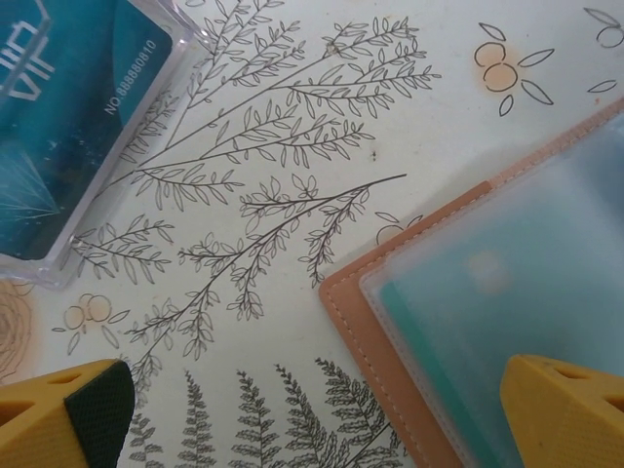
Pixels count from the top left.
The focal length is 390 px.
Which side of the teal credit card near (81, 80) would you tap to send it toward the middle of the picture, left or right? Left
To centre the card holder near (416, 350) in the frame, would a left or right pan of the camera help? Right
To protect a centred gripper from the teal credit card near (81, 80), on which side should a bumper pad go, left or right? Left
